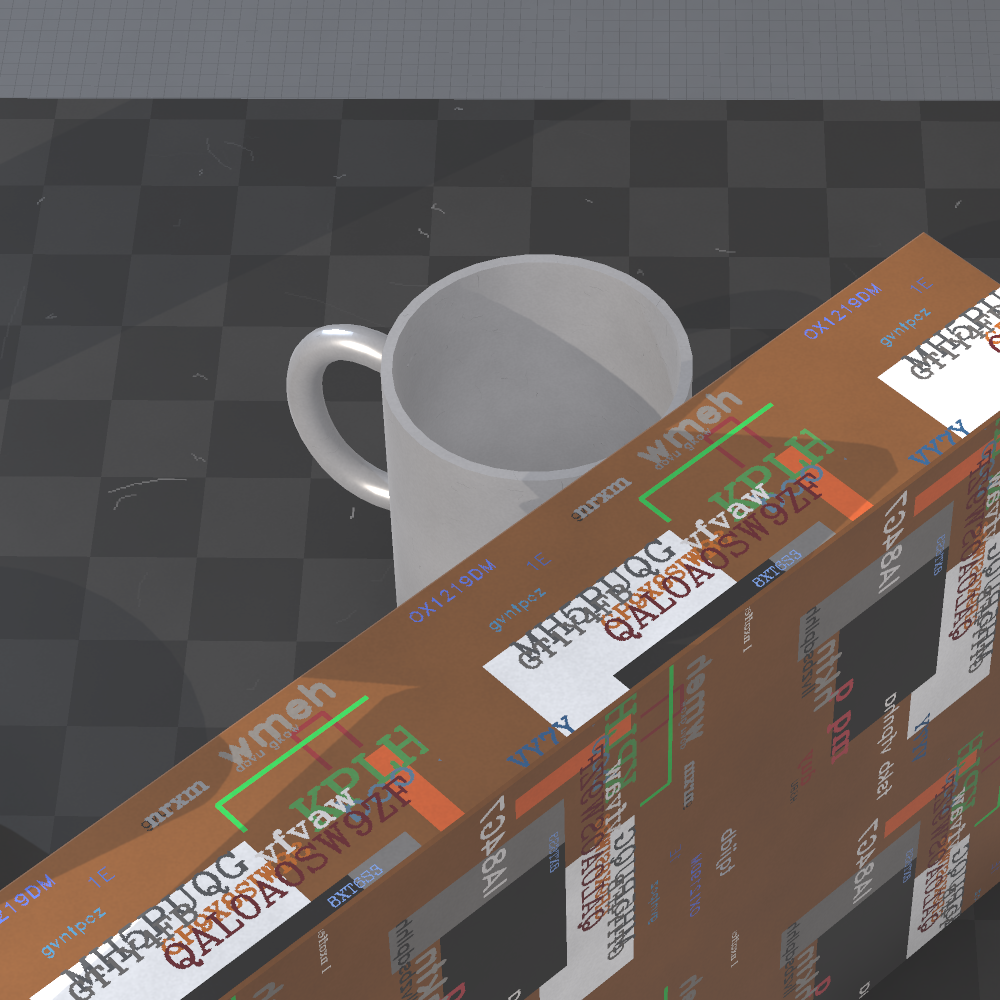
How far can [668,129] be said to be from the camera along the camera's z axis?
115.6 centimetres

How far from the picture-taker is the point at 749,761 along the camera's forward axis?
2.664 feet

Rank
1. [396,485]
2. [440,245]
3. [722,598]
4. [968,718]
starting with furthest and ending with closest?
[440,245], [396,485], [968,718], [722,598]

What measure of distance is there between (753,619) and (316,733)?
9.7cm

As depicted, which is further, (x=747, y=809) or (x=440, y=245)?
(x=440, y=245)

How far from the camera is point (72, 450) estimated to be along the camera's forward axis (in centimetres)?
107.1

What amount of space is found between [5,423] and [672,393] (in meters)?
0.216

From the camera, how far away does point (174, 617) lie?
3.373 feet

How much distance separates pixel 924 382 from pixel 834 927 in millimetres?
159

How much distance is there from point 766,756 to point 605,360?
0.212m

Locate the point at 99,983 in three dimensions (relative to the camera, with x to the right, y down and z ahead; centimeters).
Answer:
(-7.8, 9.4, 70.9)

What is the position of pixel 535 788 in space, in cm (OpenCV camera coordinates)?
(0.7, 5.9, 74.8)

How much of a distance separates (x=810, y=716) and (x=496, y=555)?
0.090 m

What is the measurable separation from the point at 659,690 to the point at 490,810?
0.157 ft

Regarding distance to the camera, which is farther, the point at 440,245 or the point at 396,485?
the point at 440,245

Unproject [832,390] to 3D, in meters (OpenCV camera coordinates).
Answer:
(0.073, -0.024, 0.808)

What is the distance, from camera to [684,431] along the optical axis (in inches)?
31.55

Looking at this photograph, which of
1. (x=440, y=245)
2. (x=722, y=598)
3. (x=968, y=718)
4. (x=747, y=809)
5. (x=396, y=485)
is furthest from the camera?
(x=440, y=245)

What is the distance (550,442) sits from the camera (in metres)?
1.036

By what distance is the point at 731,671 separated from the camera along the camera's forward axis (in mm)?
781

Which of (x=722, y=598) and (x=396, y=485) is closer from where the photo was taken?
(x=722, y=598)

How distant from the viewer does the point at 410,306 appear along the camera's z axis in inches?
38.27

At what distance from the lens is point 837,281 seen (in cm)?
111.0
